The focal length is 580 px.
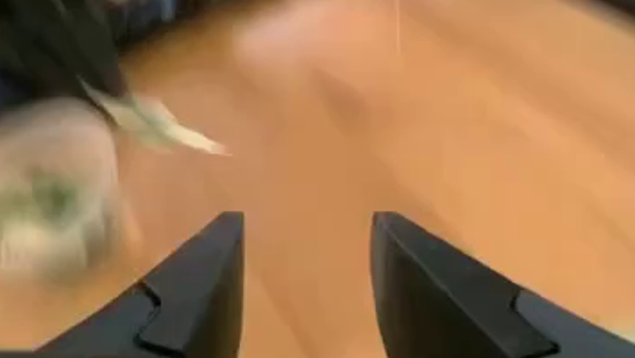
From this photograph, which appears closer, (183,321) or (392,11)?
(183,321)

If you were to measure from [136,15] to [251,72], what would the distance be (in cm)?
12.3

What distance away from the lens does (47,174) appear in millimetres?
325

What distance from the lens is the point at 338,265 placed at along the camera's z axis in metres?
0.300

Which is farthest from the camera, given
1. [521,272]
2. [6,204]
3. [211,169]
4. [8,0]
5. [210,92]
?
[210,92]

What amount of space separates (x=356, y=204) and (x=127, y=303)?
0.258 m

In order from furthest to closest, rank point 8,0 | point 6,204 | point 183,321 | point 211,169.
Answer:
1. point 211,169
2. point 6,204
3. point 8,0
4. point 183,321

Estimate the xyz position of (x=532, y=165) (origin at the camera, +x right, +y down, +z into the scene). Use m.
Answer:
(0.110, -0.008, 0.320)

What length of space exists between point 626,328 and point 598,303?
14 mm

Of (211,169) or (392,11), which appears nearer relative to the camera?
(211,169)

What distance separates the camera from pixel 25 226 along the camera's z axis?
0.302 metres

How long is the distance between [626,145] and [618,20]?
0.355ft

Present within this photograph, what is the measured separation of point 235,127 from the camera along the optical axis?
0.377 meters

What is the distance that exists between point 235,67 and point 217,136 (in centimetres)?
7.2

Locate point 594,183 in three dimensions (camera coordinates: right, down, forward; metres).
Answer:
(0.136, 0.001, 0.308)

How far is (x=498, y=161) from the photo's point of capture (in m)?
0.326

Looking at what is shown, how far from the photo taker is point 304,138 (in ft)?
1.181

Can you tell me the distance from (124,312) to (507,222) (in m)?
0.263

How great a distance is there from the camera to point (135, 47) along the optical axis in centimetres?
45.7

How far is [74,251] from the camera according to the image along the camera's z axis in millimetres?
306

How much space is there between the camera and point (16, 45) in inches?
7.89

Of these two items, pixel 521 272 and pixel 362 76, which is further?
pixel 362 76

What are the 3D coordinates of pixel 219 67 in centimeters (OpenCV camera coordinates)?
(-7.4, -8.4, 42.4)
